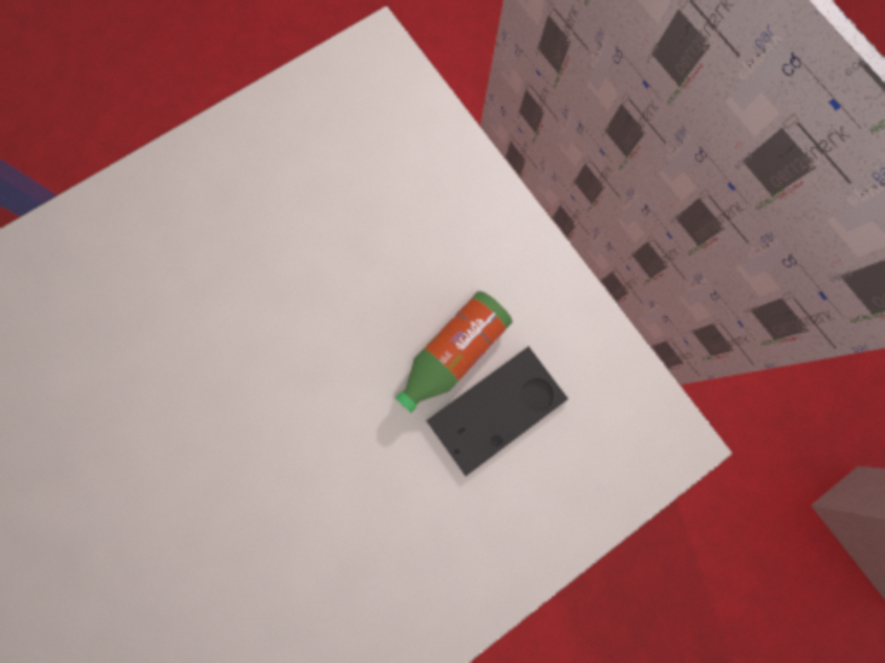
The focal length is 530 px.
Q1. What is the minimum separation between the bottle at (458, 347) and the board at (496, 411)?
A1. about 1.6 centimeters

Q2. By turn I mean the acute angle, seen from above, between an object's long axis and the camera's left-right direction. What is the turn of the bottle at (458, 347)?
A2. about 47 degrees

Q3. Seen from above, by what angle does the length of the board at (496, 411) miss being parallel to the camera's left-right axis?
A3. about 36 degrees

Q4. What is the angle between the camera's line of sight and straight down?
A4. about 11 degrees

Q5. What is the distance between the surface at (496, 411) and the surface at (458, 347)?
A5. about 11.1 centimeters

